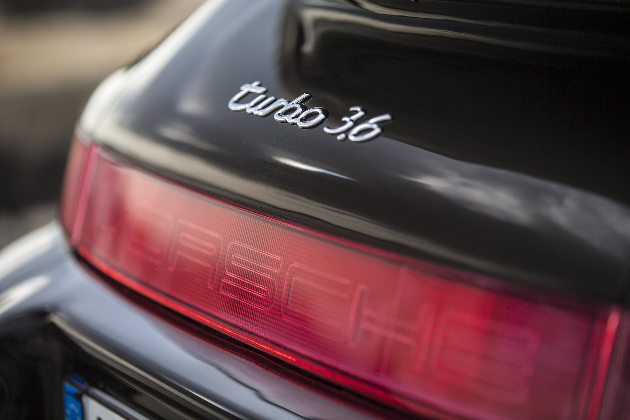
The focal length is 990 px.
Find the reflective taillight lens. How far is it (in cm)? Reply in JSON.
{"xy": [341, 300], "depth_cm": 106.5}
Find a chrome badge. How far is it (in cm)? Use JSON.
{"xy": [306, 113], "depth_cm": 112.4}
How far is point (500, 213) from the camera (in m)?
0.979
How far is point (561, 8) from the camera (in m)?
1.107
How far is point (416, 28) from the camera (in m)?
1.158
